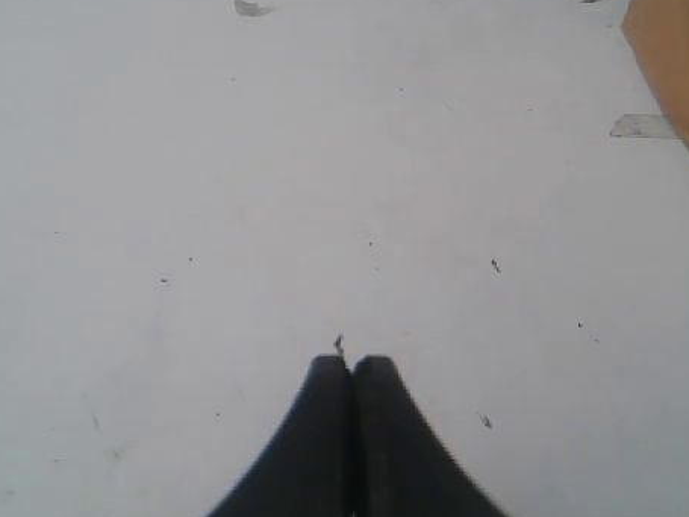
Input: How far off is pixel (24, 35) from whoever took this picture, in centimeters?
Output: 47.6 centimeters.
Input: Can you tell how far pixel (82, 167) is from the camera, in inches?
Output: 14.8 inches.
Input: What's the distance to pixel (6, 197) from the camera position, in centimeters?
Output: 36.3 centimeters.
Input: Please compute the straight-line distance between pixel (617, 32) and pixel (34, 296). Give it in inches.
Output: 14.2 inches.
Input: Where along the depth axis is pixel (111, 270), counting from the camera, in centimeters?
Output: 32.5 centimeters.
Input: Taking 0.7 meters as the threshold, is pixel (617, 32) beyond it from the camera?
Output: No.
